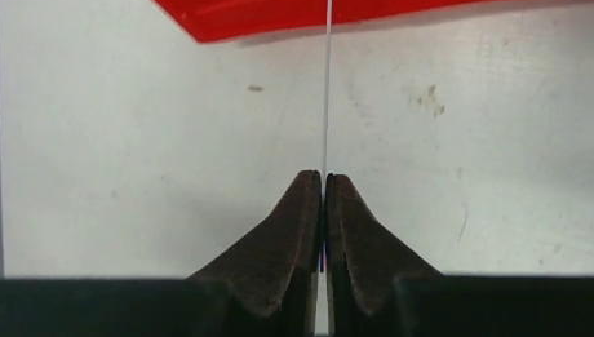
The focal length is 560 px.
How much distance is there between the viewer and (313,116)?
33.3 cm

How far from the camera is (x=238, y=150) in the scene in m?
0.380

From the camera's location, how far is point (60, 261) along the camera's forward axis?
569 millimetres

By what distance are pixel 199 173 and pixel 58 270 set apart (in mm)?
250

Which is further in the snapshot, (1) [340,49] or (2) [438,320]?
(1) [340,49]

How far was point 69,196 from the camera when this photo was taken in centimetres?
54.1

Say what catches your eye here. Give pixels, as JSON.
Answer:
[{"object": "thin credit card", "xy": [328, 38]}]

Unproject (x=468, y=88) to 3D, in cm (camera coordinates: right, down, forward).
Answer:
(8.4, -3.9, 26.6)

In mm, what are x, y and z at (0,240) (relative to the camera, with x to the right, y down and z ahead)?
(-351, 84, 698)

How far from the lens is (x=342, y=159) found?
32.3 cm

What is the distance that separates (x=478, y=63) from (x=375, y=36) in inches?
2.40

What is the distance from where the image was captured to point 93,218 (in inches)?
20.36

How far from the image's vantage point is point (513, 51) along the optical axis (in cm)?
24.8

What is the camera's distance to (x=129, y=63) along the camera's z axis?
45.0 centimetres

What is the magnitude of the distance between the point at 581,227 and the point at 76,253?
1.484ft

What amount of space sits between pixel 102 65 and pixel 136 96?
0.053 metres

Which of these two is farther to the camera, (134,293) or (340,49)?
(340,49)

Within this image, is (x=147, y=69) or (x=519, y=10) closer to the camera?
(x=519, y=10)
